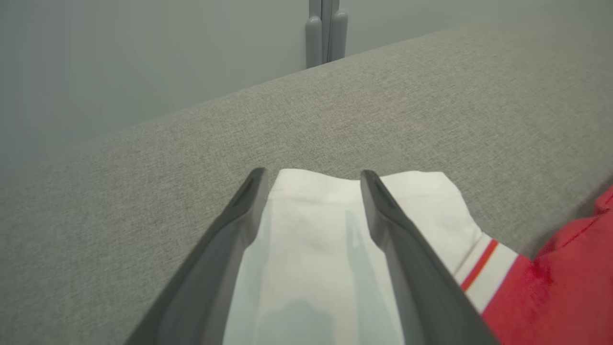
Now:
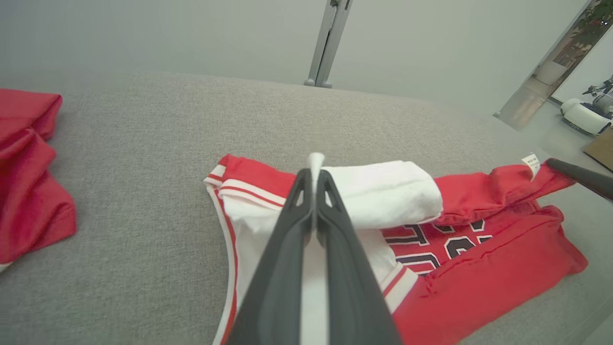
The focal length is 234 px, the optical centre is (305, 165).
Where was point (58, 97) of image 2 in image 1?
out of view
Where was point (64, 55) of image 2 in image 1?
out of view
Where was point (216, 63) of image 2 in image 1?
[172, 49]
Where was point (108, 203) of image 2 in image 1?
out of view
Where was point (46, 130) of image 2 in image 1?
out of view
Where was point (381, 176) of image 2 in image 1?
moved
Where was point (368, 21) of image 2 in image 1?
out of view
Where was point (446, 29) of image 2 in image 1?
out of view
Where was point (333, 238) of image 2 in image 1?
on the gripper
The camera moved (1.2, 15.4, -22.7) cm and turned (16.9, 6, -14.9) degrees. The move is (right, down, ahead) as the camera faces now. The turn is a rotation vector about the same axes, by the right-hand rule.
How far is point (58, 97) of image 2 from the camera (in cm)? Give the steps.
Same point in image 1: out of view, so can't triangulate
Depth by eye ≈ 22.8 cm
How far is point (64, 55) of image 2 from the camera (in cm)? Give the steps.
Same point in image 1: out of view, so can't triangulate
Depth by eye ≈ 57.1 cm
